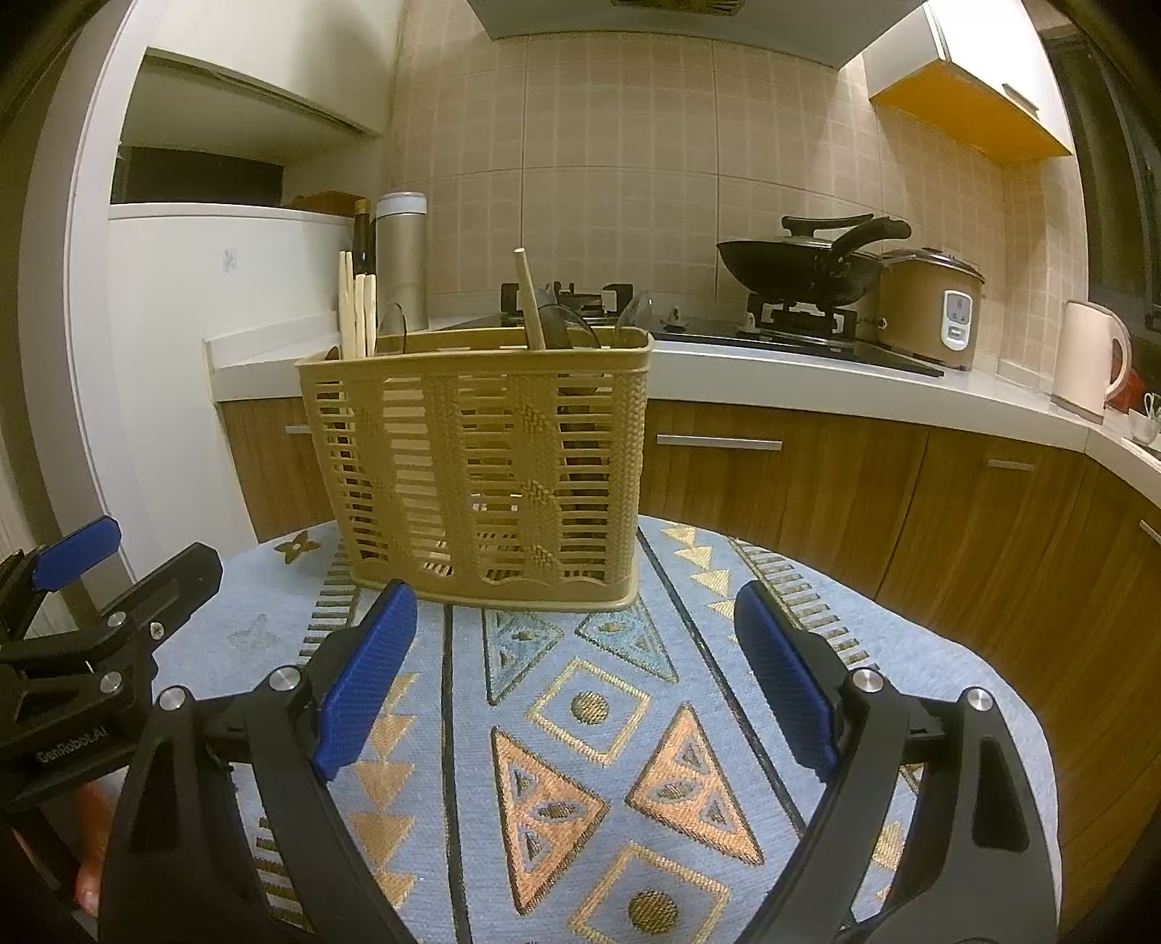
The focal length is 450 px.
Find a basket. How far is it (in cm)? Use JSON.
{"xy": [481, 463], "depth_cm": 21.1}
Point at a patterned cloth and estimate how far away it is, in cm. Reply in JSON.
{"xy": [626, 794], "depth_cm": 14.5}
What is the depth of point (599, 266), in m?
0.938
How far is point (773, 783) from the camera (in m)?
0.141
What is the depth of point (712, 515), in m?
0.513
